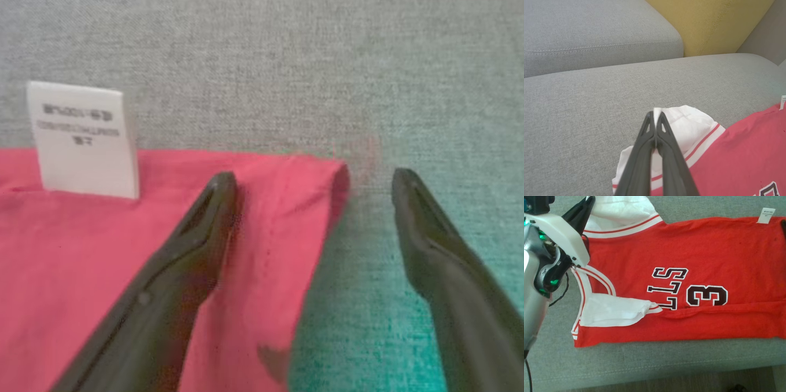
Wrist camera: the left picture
[request] Does a 1.2 cm opening suffice to grasp the white label located at (83, 139) across its width?
[reply] no
[request] Give me the range from the camera to the white label located at (83, 139).
[reply] 10.0 cm
